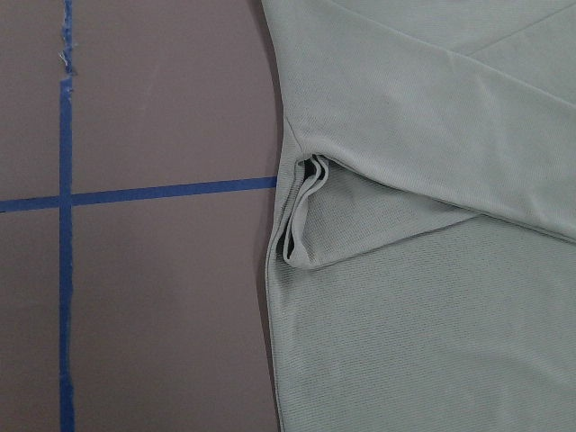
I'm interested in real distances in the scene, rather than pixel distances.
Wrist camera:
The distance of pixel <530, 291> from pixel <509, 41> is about 26.3 centimetres.
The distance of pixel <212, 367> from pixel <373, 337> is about 12.9 centimetres.
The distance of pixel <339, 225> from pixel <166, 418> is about 20.2 centimetres.
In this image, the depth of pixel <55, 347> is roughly 31.2 centimetres.
